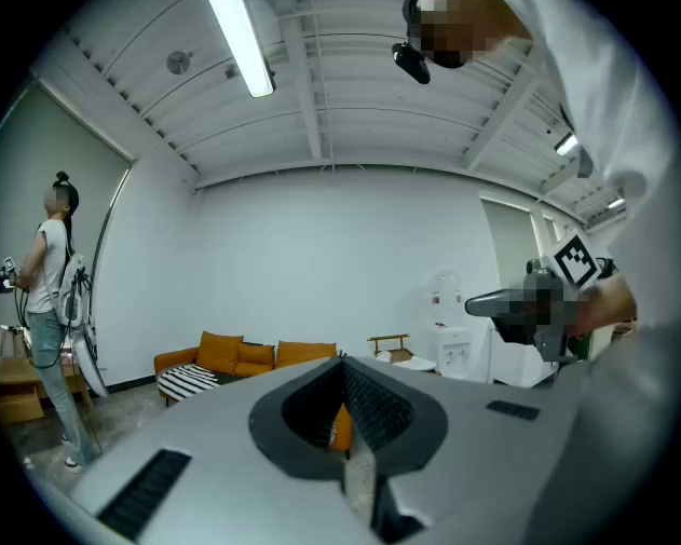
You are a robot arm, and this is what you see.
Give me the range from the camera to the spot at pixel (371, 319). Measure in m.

1.582 m.

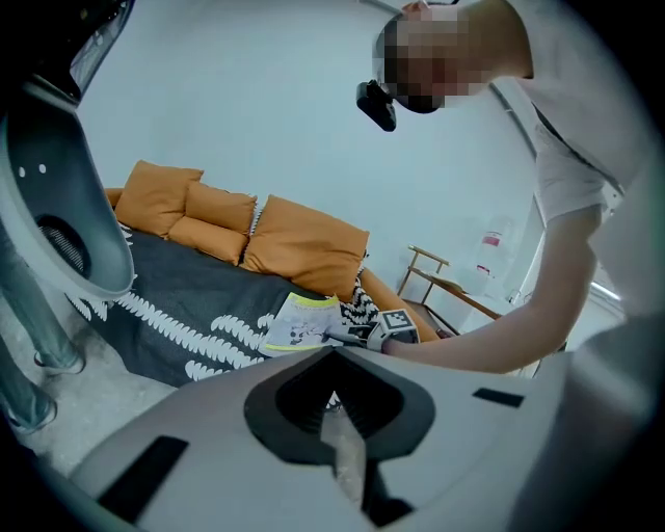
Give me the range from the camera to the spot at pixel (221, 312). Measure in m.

0.356 m.

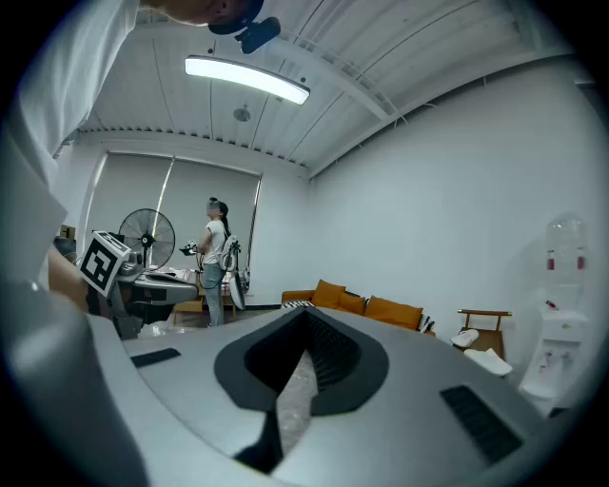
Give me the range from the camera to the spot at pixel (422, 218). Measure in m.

1.154 m.

